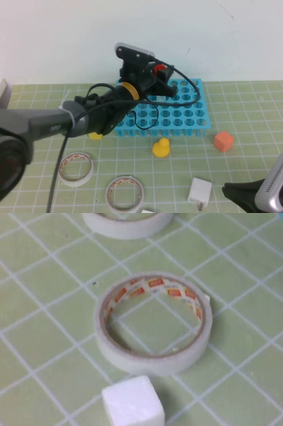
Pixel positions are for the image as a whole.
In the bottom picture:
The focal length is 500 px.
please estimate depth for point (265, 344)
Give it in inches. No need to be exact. 16 in
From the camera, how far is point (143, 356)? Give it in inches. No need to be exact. 16 in
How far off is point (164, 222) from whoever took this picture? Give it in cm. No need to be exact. 50 cm
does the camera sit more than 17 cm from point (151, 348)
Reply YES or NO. YES
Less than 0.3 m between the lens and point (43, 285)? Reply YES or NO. NO
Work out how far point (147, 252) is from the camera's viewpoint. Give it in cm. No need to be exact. 49 cm
